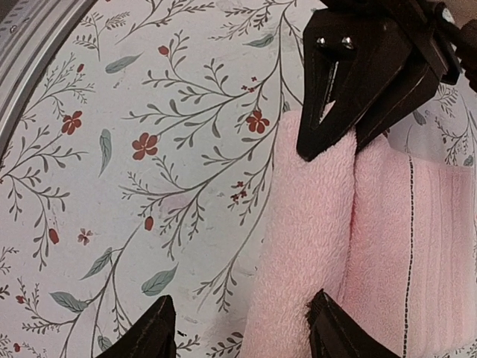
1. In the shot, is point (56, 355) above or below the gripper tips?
below
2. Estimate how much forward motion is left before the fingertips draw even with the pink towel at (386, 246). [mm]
41
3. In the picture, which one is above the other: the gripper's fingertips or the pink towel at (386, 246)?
the pink towel at (386, 246)
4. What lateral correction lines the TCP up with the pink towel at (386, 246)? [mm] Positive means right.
89
